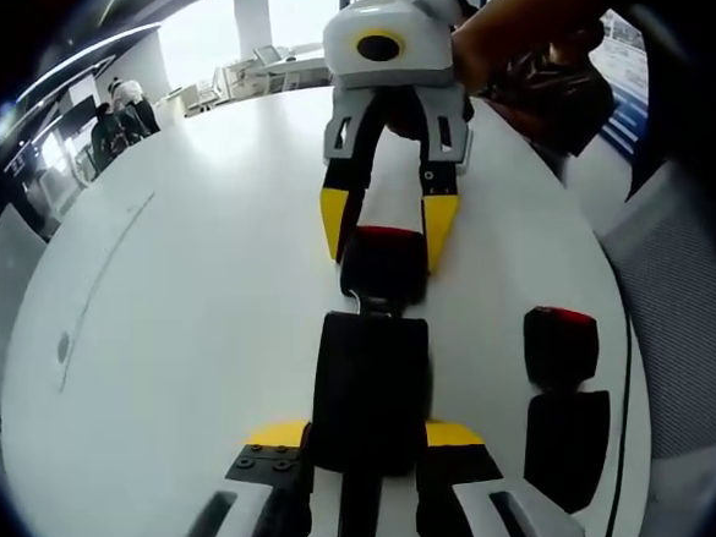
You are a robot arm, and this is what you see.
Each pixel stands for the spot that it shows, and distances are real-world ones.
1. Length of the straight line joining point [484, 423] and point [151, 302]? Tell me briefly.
Approximately 10.1 inches.
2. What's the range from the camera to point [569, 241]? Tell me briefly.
It's about 7.5 inches away.
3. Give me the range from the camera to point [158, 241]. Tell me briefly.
About 8.3 inches.
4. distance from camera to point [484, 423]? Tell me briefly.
Roughly 4.3 inches from the viewpoint.
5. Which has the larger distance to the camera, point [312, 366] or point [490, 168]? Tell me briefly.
It would be point [490, 168].
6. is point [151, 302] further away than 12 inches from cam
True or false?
False
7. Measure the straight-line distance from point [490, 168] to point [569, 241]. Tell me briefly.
I get 4.9 inches.
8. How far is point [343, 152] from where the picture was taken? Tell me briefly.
I'd estimate 6.2 inches.
